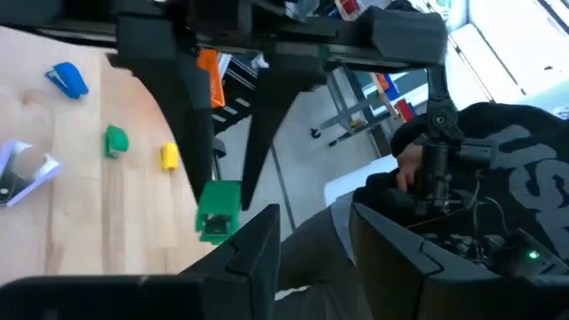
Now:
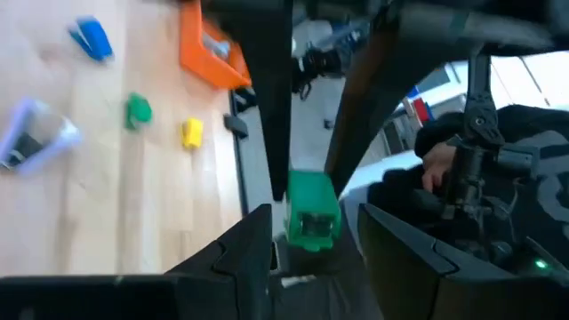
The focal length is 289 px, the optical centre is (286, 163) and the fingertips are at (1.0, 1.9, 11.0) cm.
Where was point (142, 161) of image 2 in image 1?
[123, 186]
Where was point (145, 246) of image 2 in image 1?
[129, 264]
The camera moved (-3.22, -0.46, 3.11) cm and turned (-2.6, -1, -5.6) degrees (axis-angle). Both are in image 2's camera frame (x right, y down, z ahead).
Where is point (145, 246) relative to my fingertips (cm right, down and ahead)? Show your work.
Same point in image 1: (129, 264)
Lens distortion: small
Corrected for the turn = (129, 264) rotated by (2.6, 1, 5.6) degrees = (129, 234)
Parallax in x = 129 - 145 = -16 px
Pixels from centre = 129 - 286 = -157 px
Depth = (focal length · move right - pixels from centre · move ahead) / parallax = (289 · (-3.22) - (-157) · 3.11) / (-16) = (-930.58 - (-488.27)) / (-16) = -442.31 / (-16) = 27.6 cm
Right of the camera ≈ -13.7 cm
Down from the camera ≈ 8.1 cm
From the fingertips = (right, down, depth) - fingertips = (-13.7, 8.1, 27.6) - (1.0, 1.9, 11.0) = (-14.7, 6.2, 16.6) cm
Between the fingers? no
